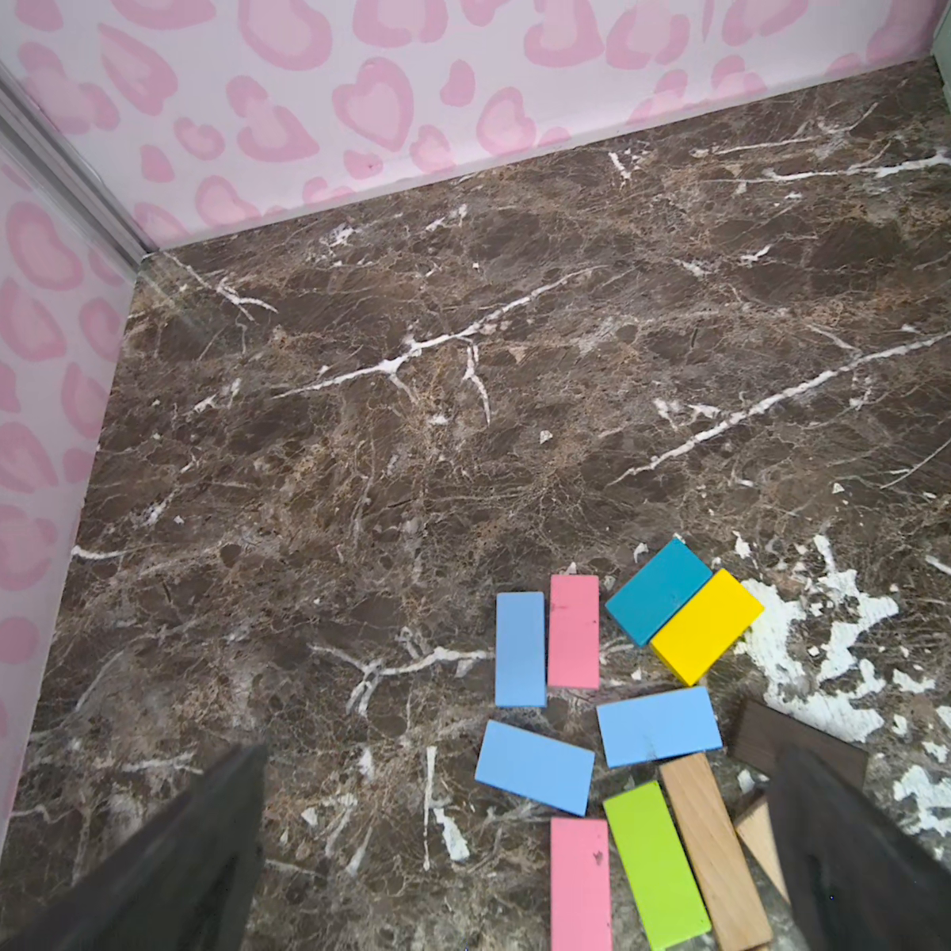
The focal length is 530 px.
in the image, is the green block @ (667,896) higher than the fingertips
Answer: No.
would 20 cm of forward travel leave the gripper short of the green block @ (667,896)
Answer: No.
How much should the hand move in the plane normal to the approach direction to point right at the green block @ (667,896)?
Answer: Right: 7.1 cm / down: 19.2 cm.
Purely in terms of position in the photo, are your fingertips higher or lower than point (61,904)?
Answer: Higher.
